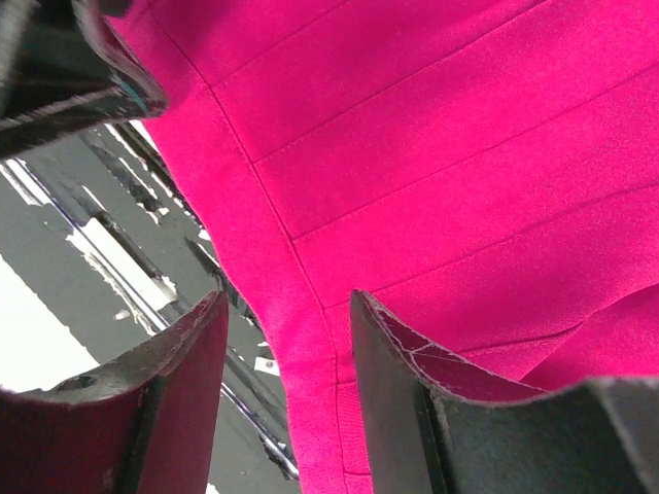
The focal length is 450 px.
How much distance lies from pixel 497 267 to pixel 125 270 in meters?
0.208

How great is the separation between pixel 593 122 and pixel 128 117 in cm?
19.5

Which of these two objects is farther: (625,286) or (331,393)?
(331,393)

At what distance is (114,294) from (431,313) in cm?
18.8

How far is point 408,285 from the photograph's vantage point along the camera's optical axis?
211 mm

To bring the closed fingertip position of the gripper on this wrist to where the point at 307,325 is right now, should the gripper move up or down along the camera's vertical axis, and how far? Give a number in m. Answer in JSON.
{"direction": "down", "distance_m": 0.022}

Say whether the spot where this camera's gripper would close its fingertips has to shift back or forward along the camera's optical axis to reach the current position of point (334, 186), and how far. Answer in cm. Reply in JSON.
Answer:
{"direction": "forward", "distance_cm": 6.3}

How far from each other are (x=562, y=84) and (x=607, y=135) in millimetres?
28

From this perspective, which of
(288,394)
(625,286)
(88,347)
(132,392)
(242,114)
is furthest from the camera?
(88,347)

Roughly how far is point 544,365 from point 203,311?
0.527 feet

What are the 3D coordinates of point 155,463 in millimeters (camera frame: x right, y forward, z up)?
(-27, 68, -34)

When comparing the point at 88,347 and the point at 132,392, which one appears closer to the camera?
the point at 132,392

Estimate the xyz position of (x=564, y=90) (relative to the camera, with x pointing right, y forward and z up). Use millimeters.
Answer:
(100, 198, 67)

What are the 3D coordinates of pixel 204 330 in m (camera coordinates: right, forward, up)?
(-0.030, 0.103, -0.020)

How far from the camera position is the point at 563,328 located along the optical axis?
18.7 cm

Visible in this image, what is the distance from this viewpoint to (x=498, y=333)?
19.6cm

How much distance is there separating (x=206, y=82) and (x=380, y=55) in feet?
0.271

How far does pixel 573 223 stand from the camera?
0.194m

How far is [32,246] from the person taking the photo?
264mm

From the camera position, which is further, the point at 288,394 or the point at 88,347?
the point at 88,347

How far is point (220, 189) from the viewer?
0.719ft

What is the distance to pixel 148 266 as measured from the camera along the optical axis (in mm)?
262

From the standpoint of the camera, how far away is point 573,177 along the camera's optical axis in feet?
0.652

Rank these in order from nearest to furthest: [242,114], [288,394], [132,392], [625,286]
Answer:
[132,392] < [625,286] < [242,114] < [288,394]

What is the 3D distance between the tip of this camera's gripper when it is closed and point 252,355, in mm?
127

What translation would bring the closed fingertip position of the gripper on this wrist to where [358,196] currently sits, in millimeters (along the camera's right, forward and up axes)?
(28, 63, 41)

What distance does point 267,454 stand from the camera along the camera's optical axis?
10.47 inches
